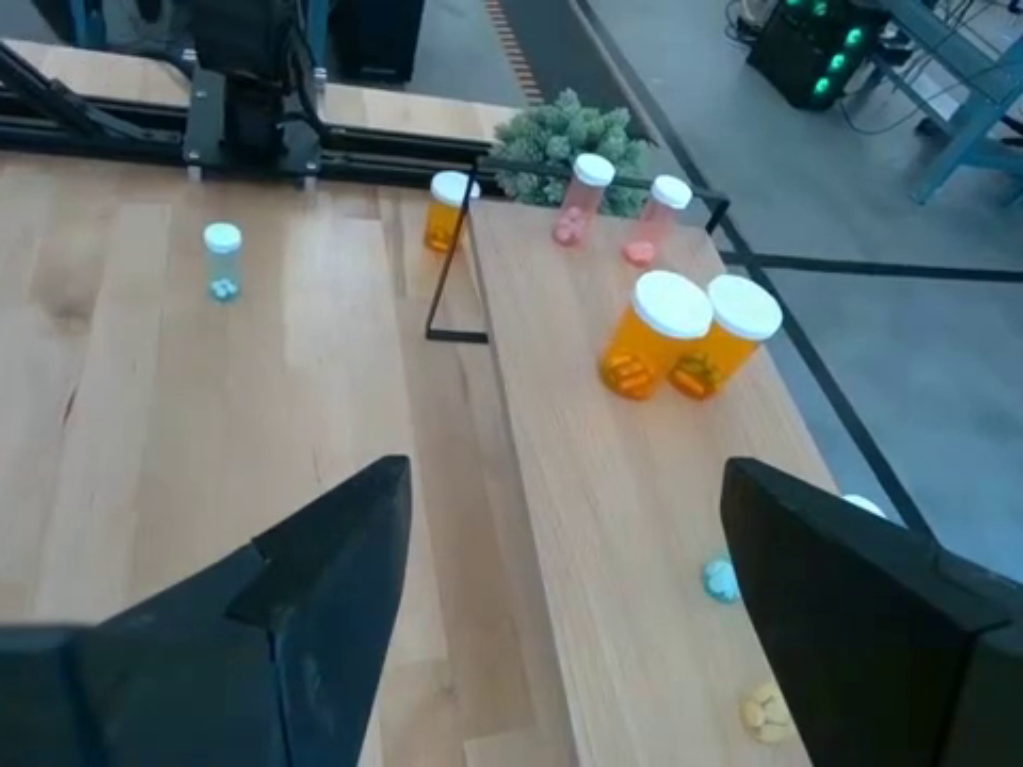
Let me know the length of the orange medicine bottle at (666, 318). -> 0.075 m
